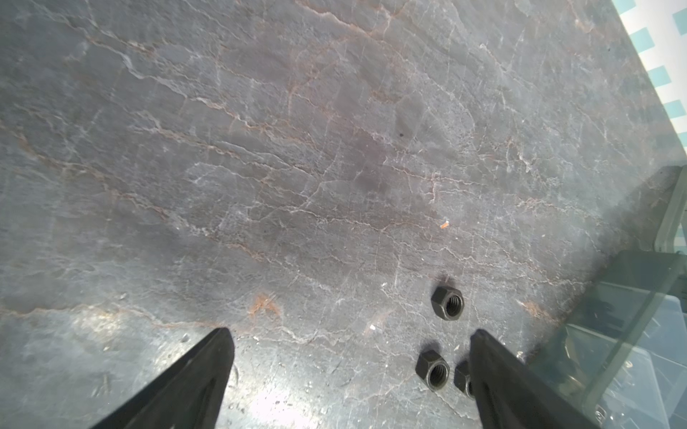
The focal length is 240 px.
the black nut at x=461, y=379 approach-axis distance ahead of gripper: 2 in.
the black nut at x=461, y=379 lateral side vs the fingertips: Right.
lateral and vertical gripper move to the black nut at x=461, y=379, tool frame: 4 in right; 4 in down.
